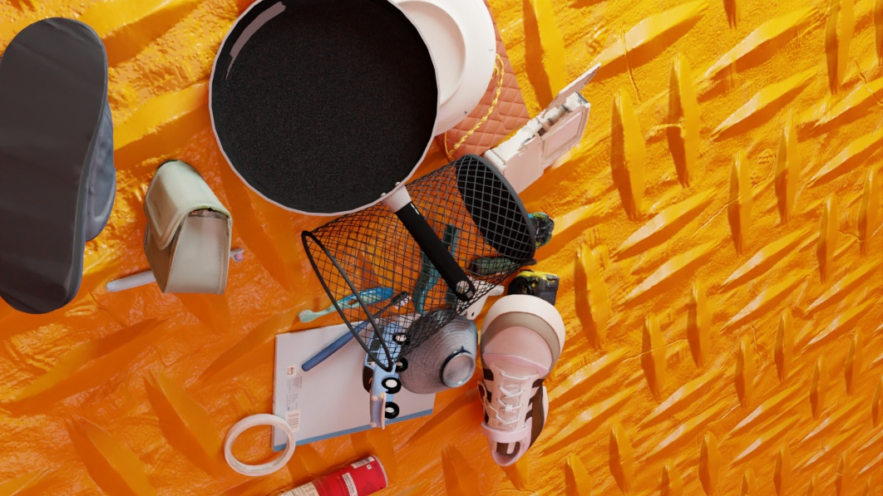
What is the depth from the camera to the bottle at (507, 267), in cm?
104.1
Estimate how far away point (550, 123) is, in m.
0.873
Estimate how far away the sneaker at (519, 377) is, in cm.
105.7
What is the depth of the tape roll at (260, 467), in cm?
99.8
